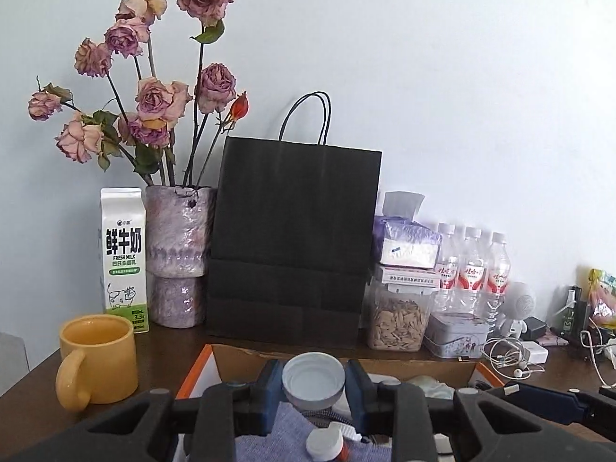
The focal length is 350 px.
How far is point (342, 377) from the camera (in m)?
0.140
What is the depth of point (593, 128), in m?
0.626
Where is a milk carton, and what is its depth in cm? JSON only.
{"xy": [124, 259], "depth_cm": 49.2}
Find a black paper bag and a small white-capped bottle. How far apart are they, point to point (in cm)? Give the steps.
Black paper bag: pixel (293, 240), depth ≈ 55.7 cm
Small white-capped bottle: pixel (326, 444), depth ≈ 24.3 cm
Offset in the image plane ≈ 19.0 cm
Depth offset = 55.7 − 24.3 = 31.4 cm
Straight-line distance = √(offset in the image plane² + depth offset²) = √(19.0² + 31.4²) = 36.7 cm
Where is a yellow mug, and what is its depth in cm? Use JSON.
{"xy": [97, 363], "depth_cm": 32.1}
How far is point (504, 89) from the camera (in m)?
0.605
